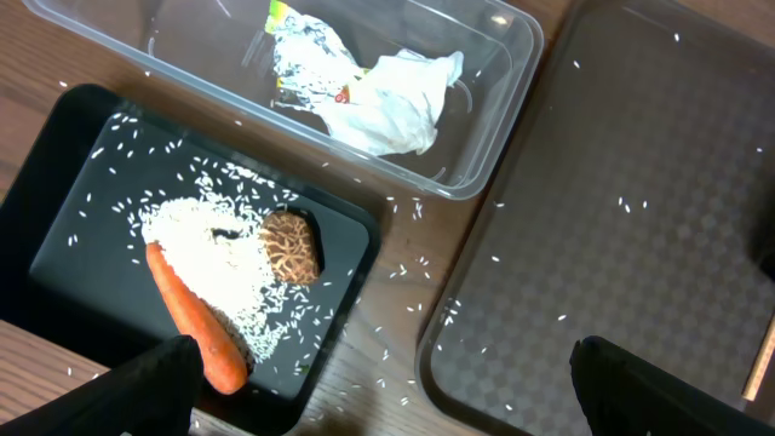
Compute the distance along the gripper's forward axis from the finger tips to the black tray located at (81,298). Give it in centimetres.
19.5
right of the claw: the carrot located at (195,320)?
No.
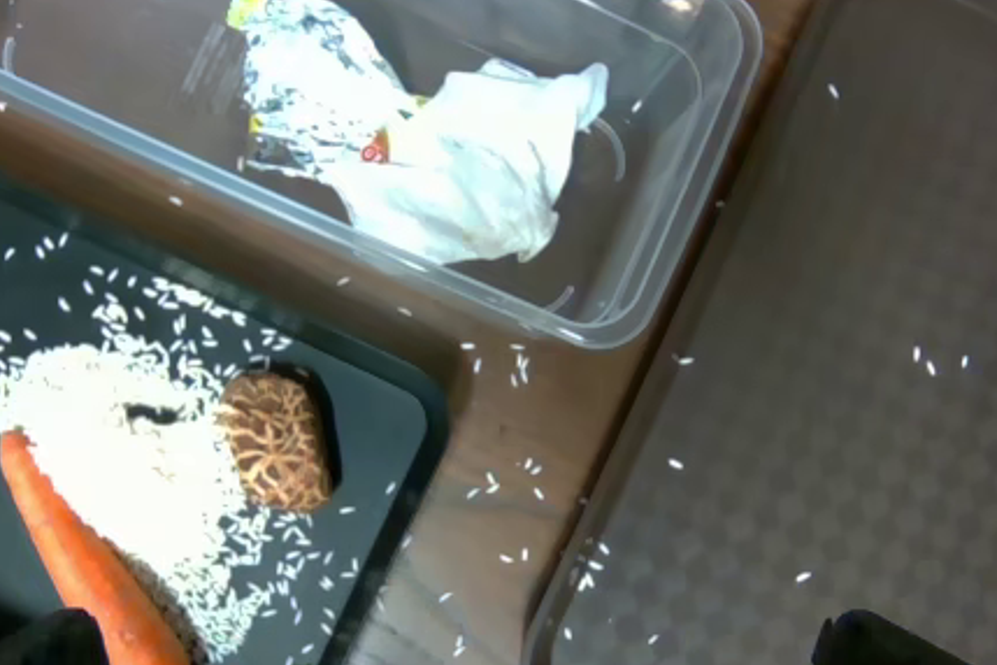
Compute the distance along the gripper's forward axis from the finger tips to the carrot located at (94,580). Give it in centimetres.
17.3
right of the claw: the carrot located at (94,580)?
No.
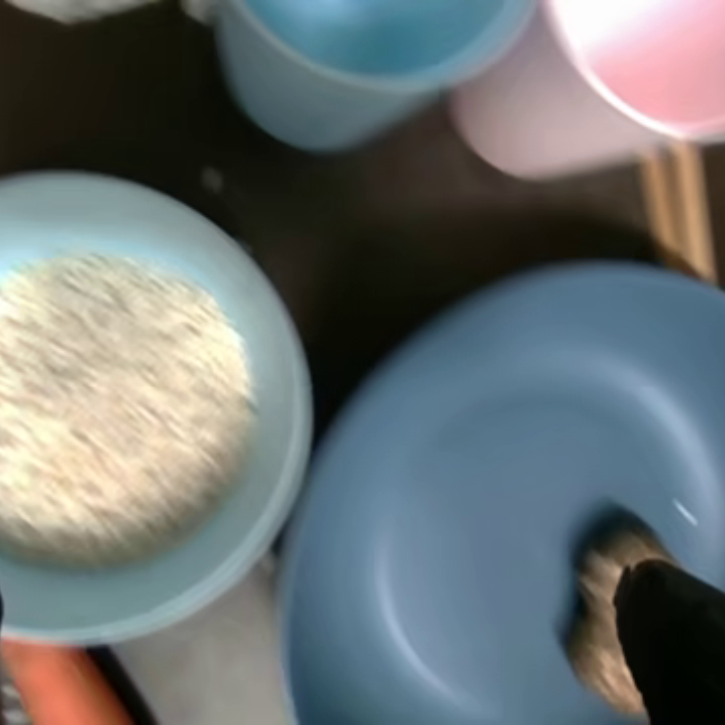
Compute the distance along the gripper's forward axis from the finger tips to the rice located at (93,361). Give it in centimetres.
10.6
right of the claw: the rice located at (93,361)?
No.
